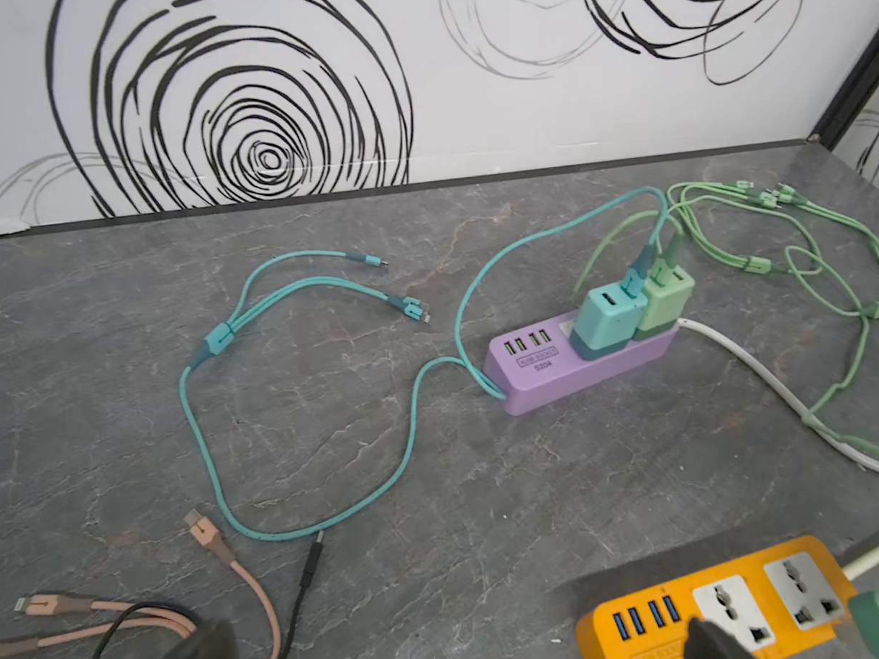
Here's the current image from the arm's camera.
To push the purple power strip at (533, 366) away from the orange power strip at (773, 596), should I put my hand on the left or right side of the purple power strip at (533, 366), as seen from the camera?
Right.
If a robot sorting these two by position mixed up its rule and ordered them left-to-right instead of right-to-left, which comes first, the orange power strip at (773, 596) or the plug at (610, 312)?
The plug.
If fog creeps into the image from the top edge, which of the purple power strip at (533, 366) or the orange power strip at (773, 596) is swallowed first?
The purple power strip.
